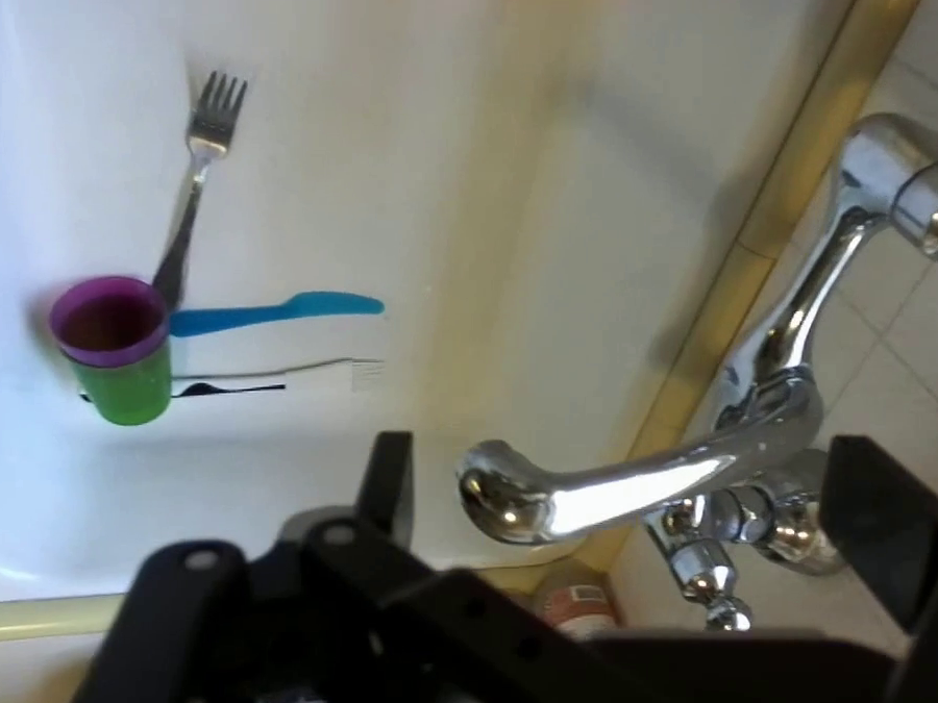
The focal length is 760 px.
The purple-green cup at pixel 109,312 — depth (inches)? The range from the camera to the purple-green cup at pixel 109,312 is 22 inches.
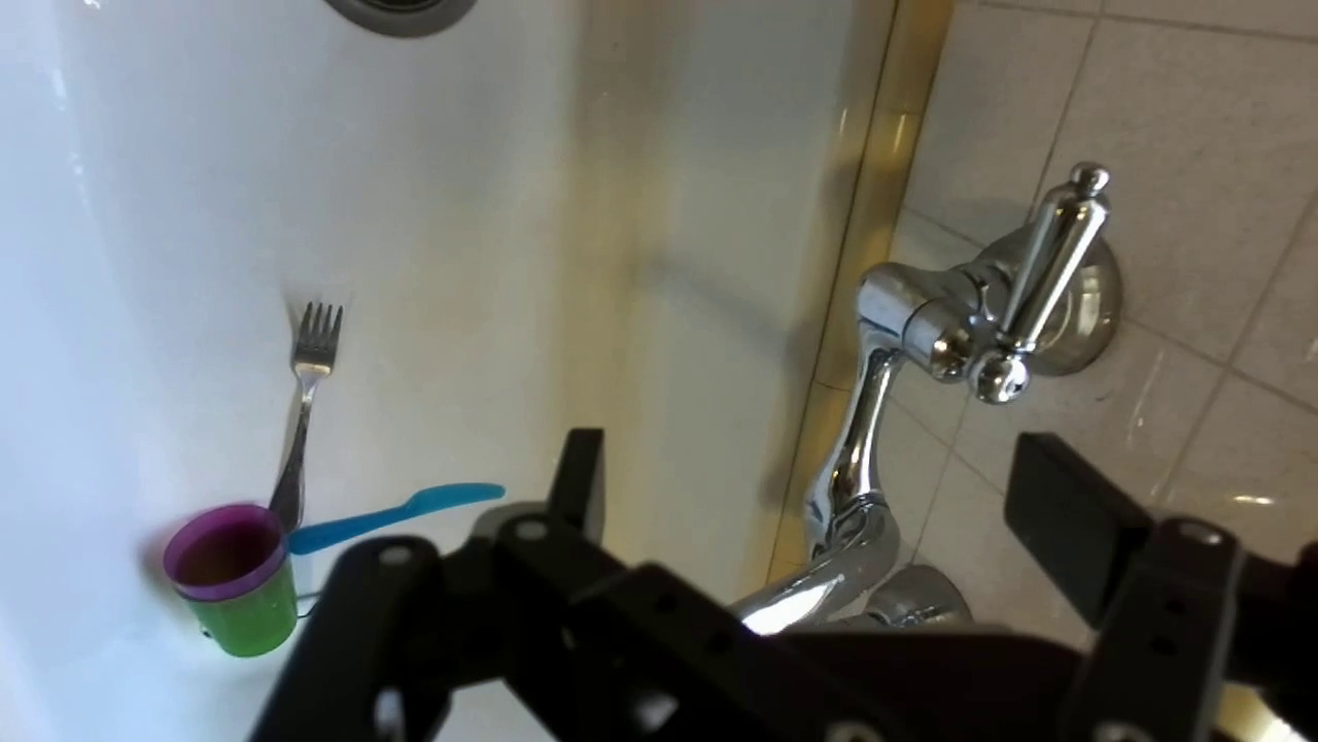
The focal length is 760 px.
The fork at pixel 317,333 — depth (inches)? The range from the camera to the fork at pixel 317,333 is 21 inches.
